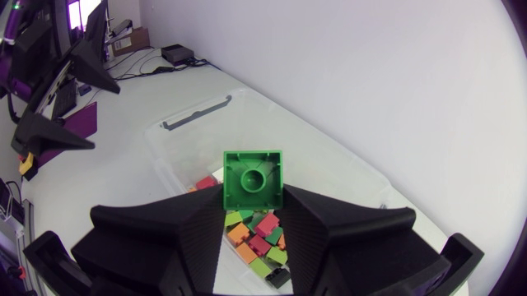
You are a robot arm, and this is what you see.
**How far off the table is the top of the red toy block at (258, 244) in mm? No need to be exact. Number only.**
37

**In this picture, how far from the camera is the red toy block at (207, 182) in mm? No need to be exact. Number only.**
333

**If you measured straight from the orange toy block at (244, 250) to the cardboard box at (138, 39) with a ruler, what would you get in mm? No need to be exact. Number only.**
2212

